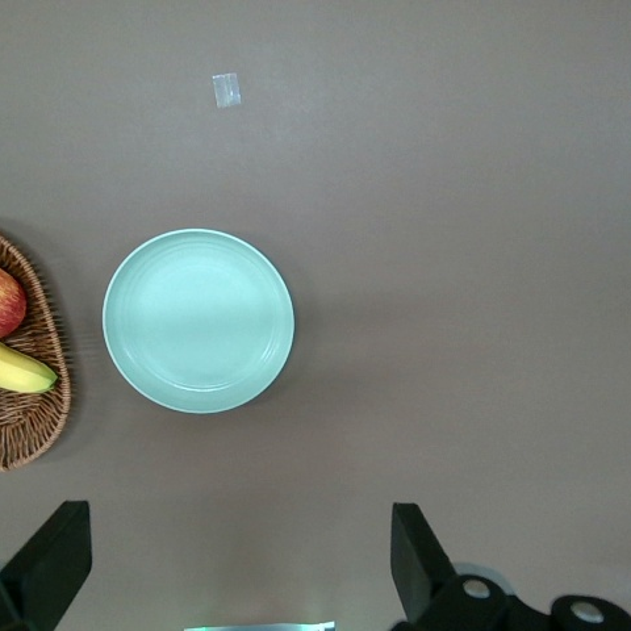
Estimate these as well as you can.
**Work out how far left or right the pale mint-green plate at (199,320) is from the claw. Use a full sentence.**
Compared with the fingertips, the pale mint-green plate at (199,320) sits off to the side by 7.2 cm to the left.

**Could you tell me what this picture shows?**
A pale mint-green plate sits on a plain grey surface beside a basket holding a red fruit and a yellow banana, with black gripper fingers at the bottom edge.

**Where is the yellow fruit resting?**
It is in the brown basket at the left edge.

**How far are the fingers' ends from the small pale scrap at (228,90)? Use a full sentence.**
From the end effector fingertips to the small pale scrap at (228,90) it is 44.7 cm.

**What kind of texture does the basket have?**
It has a woven, wicker-like texture.

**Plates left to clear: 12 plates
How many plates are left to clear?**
12 plates

